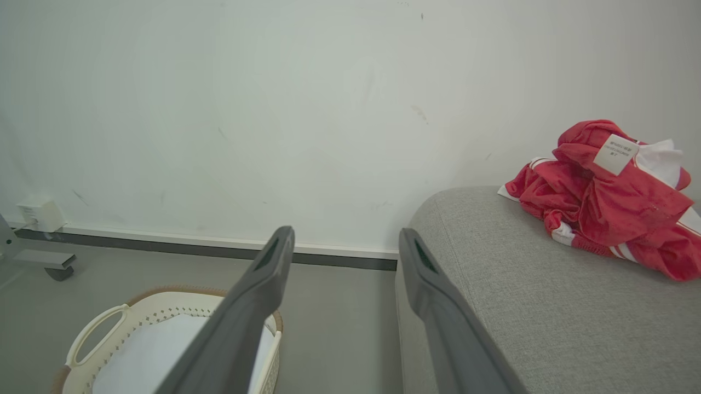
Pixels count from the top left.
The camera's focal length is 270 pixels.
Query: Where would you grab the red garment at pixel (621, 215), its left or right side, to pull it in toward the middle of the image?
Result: Left
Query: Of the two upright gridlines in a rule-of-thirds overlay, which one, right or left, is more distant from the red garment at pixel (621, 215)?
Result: Left
